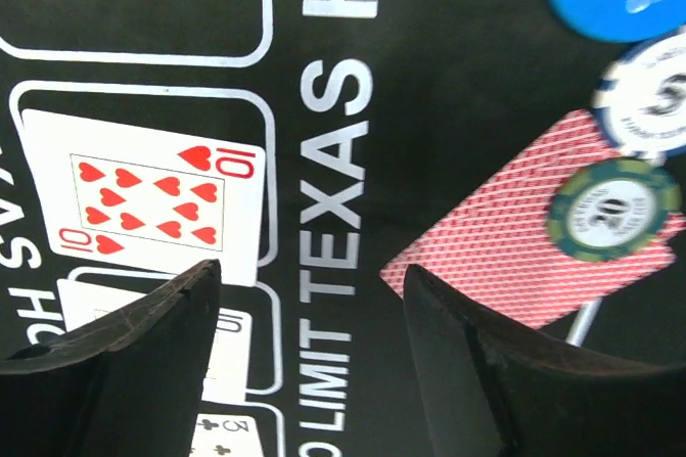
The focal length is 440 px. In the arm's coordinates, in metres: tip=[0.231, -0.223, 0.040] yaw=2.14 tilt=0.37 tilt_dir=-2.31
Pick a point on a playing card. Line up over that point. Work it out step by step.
Playing card: at (148, 191)
Spot straight below the gripper: (316, 235)
Error right in the picture ≈ -0.064 m
Error up in the picture ≈ 0.016 m
Picture right, in the arm's axes = (cos(yaw), sin(yaw)) = (cos(2.14), sin(2.14)) = (-0.539, 0.842)
Picture up, in the arm's axes = (-sin(yaw), cos(yaw)) = (-0.842, -0.539)
Move = error right × picture right + error up × picture up = -0.064 × (-0.539, 0.842) + 0.016 × (-0.842, -0.539) = (0.021, -0.063) m
Goal = tip + move = (0.231, -0.223) + (0.021, -0.063) = (0.252, -0.286) m
Distance to move = √(0.021² + (-0.063)²) = 0.066 m
Lined up before the move (within 0.02 m)? 0.066 ≥ 0.02, so no
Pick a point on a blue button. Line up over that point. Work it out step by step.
Blue button: at (622, 5)
Spot straight below the gripper: (316, 235)
Error right in the picture ≈ 0.083 m
Error up in the picture ≈ 0.081 m
Picture right, in the arm's axes = (cos(yaw), sin(yaw)) = (cos(2.14), sin(2.14)) = (-0.539, 0.842)
Picture up, in the arm's axes = (-sin(yaw), cos(yaw)) = (-0.842, -0.539)
Move = error right × picture right + error up × picture up = 0.083 × (-0.539, 0.842) + 0.081 × (-0.842, -0.539) = (-0.113, 0.026) m
Goal = tip + move = (0.231, -0.223) + (-0.113, 0.026) = (0.118, -0.197) m
Distance to move = √((-0.113)² + 0.026²) = 0.116 m
Lined up before the move (within 0.02 m)? 0.116 ≥ 0.02, so no
